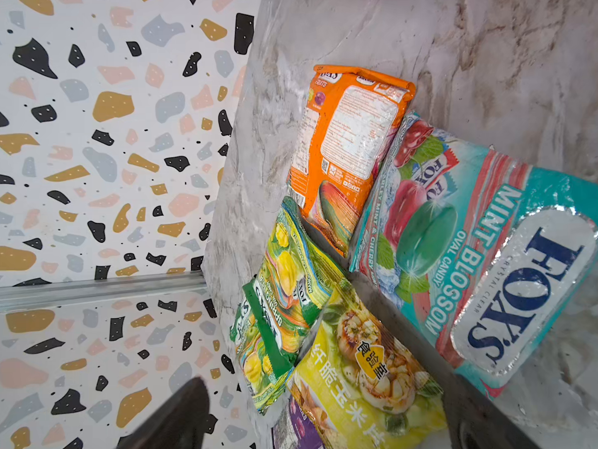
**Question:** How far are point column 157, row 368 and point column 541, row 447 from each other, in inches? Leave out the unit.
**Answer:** 24.3

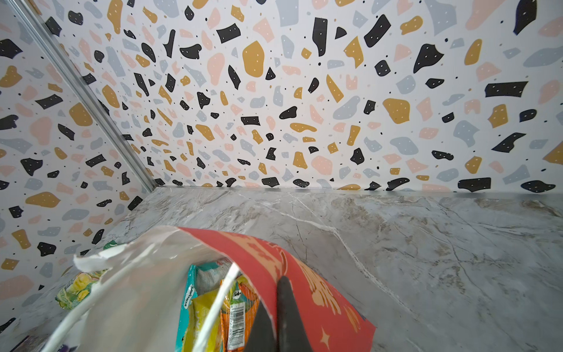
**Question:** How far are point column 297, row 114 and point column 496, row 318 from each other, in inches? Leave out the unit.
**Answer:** 18.0

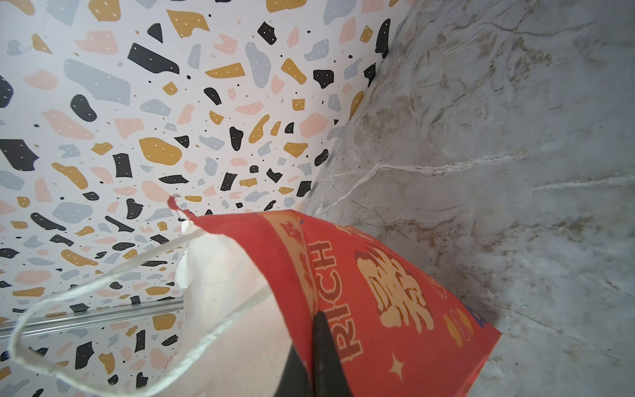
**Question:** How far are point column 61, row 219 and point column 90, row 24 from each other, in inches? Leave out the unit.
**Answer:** 14.3

